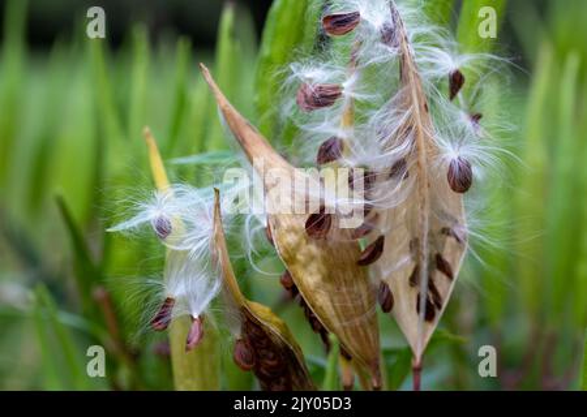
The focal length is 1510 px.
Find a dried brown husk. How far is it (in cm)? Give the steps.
Location: (420, 218)
Edge pixels: (391, 4), (420, 359)
Size in pixels = √((420 − 391)² + (359 − 4)²) = 356 px
Actual size ≈ 7.6 cm
Distance from the camera = focal length × actual size / size in pixels = 1510 × 7.6 / 356 = 32.2 cm
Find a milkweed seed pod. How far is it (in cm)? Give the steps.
Location: (316, 256)
Edge pixels: (201, 65), (378, 386)
Size in pixels = √((378 − 201)² + (386 − 65)²) = 367 px
Actual size ≈ 7.8 cm
Distance from the camera = focal length × actual size / size in pixels = 1510 × 7.8 / 367 = 32.1 cm
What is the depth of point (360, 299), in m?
0.324
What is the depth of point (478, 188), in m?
0.342
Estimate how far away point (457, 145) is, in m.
0.322
